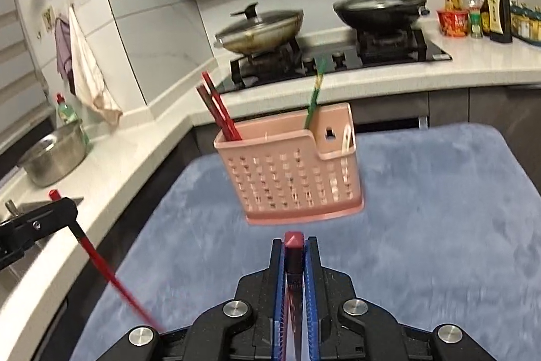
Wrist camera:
The real width of the pink utensil basket is roughly 17.9 centimetres.
The camera is separated from the green chopstick by 40.8 centimetres.
Straight-line distance, the pink utensil basket at x=289, y=173 to the green chopstick at x=311, y=110: 9.0 centimetres.
